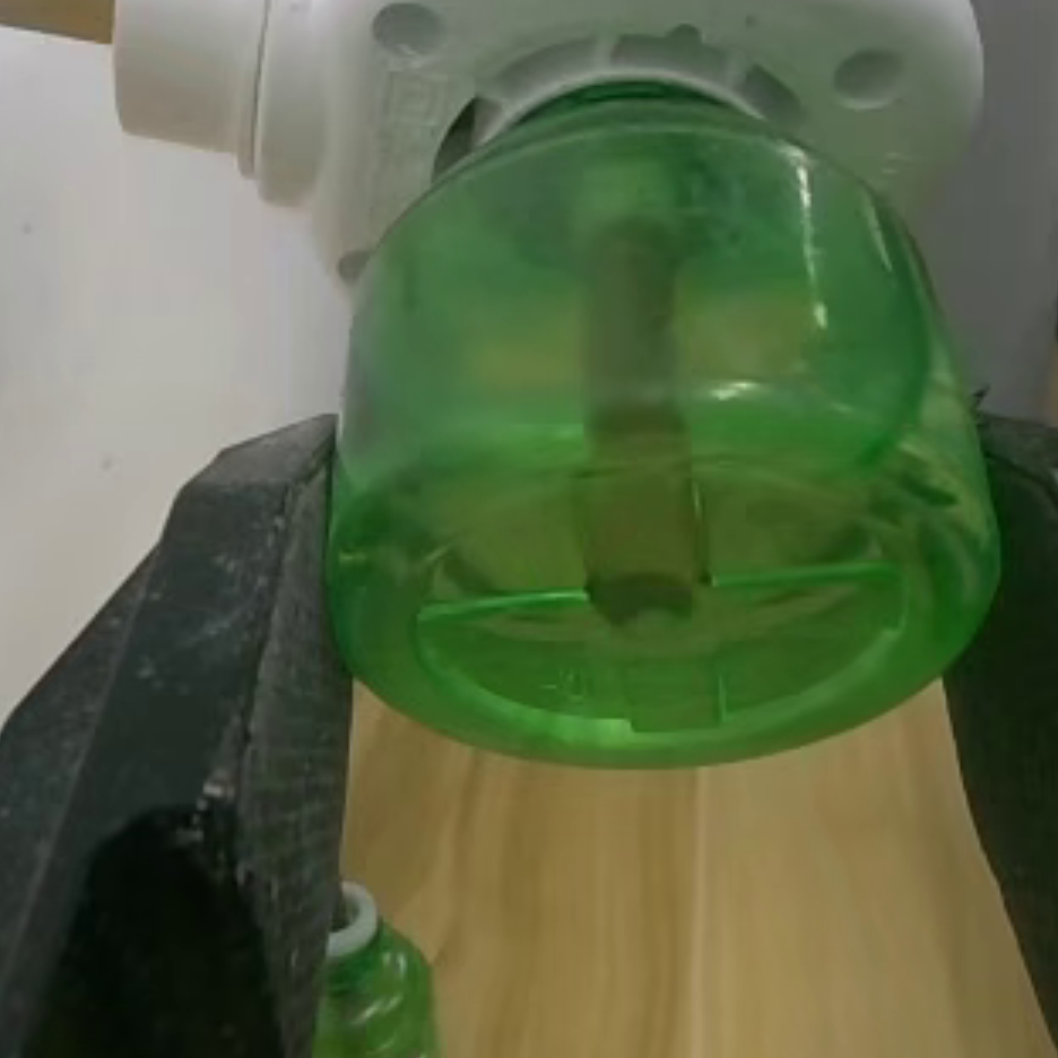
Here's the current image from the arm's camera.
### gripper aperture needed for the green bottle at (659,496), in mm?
38 mm

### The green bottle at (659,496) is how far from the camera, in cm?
7.6 cm

